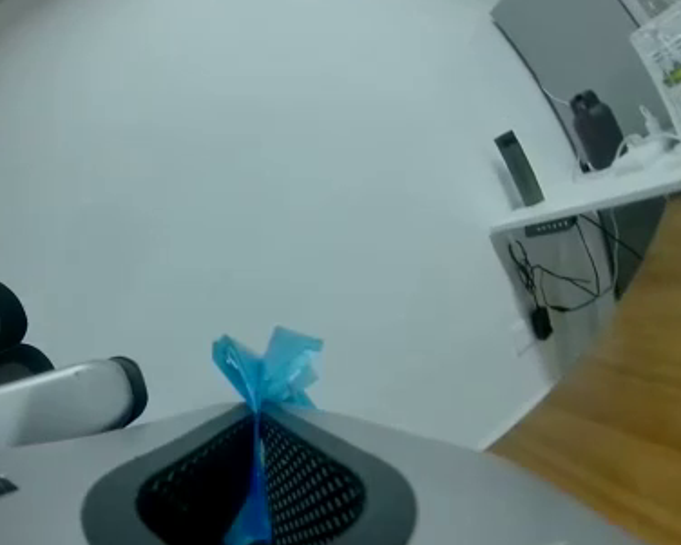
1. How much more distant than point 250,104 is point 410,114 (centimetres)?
12.9 centimetres.
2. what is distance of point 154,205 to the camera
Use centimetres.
55.1 centimetres.
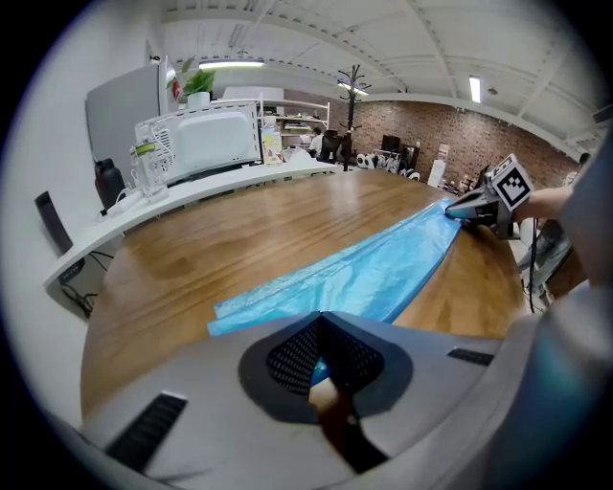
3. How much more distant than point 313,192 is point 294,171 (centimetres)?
9.7 centimetres.
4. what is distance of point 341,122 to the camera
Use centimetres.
403.0 centimetres.
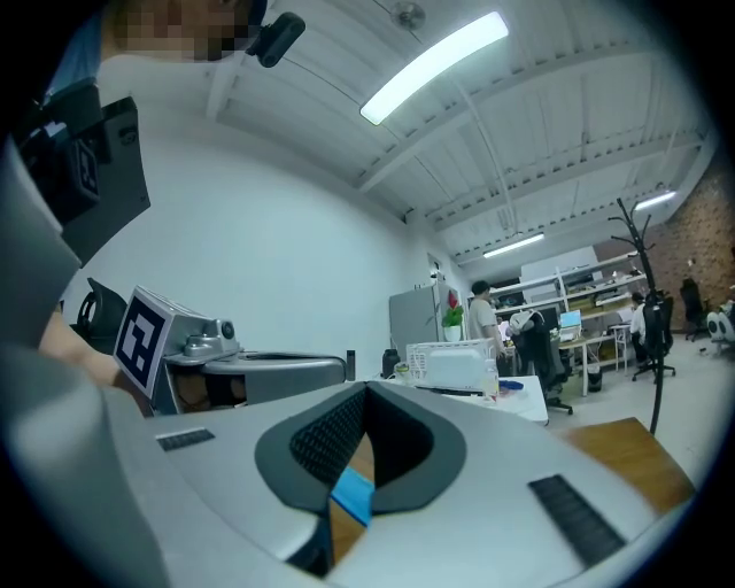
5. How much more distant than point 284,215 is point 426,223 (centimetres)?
121.5 centimetres.
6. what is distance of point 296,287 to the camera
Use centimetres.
112.8 centimetres.
